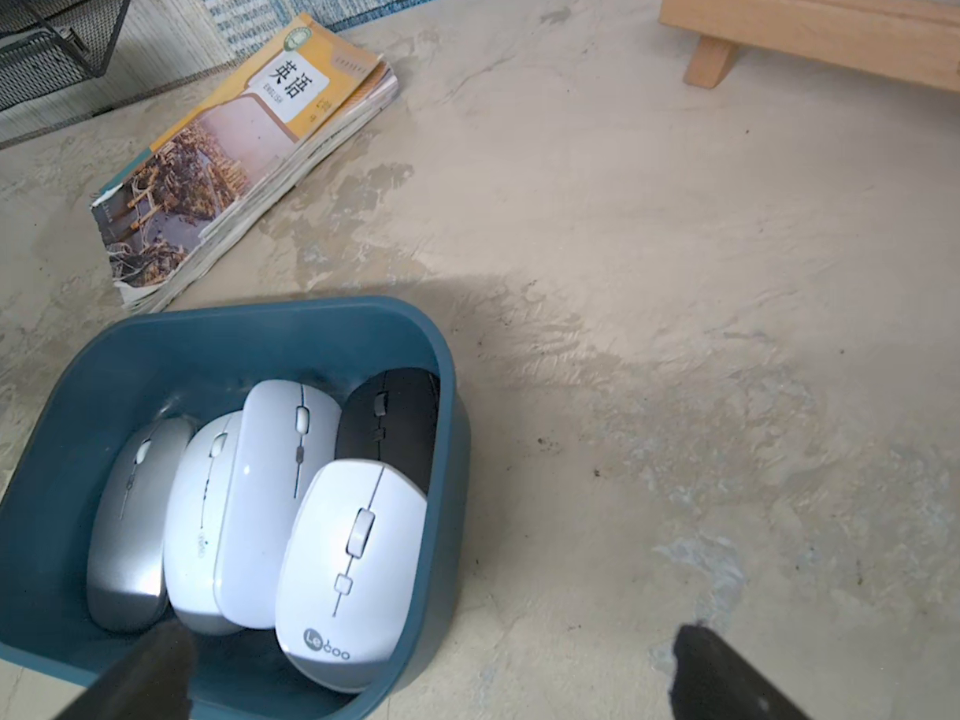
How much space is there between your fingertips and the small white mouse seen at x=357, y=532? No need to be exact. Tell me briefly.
The gap is 11cm.

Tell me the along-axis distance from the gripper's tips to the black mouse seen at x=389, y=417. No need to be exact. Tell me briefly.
Around 16cm forward.

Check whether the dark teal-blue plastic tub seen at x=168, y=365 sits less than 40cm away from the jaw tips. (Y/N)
Y

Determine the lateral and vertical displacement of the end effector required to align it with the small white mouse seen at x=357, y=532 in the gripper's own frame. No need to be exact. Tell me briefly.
It's 3cm left and 6cm down in the gripper's frame.

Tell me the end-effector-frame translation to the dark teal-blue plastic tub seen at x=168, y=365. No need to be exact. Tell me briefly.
Move 17cm left, 6cm down and 23cm forward.

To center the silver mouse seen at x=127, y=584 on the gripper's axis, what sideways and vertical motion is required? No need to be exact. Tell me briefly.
Go 17cm left and 14cm down.

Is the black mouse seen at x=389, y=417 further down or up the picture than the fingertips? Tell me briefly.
The black mouse seen at x=389, y=417 is further up in the picture.

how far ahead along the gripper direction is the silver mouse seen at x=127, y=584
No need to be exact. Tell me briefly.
14cm from the fingertips.

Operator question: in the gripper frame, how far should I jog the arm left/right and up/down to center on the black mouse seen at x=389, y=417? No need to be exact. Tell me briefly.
Move 2cm left and 5cm down.

